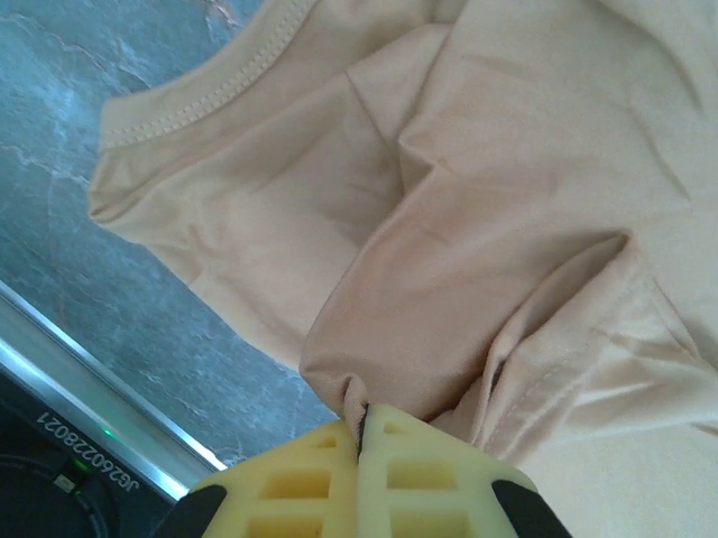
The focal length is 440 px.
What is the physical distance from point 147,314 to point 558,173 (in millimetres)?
150

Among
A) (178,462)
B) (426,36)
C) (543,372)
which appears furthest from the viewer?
(178,462)

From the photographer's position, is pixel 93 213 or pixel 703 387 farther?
pixel 703 387

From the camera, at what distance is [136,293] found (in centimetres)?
15.7

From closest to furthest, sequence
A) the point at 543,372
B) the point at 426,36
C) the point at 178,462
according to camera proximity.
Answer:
the point at 426,36, the point at 543,372, the point at 178,462

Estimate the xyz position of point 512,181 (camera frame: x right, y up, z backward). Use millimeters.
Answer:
(51, 29, -142)

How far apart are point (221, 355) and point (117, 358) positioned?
40mm

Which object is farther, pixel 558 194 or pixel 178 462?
pixel 178 462

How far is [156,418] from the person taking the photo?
172 millimetres

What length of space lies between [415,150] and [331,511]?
0.110 m

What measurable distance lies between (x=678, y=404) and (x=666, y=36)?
12.7cm

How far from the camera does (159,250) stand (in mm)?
149

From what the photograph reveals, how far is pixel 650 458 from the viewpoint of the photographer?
178mm

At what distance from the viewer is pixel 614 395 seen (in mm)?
162

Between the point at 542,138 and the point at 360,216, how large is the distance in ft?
0.209

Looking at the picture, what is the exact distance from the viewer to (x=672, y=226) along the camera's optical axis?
15.2 centimetres

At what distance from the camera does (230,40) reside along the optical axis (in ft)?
0.439

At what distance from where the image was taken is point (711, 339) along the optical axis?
163 millimetres

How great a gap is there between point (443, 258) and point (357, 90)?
0.191 ft

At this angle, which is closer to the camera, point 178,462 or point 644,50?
point 644,50

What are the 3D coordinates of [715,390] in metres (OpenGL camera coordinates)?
(0.133, -0.044, -0.161)

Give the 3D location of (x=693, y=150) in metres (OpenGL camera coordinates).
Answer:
(0.113, 0.040, -0.145)

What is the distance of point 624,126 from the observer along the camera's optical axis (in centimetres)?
14.2
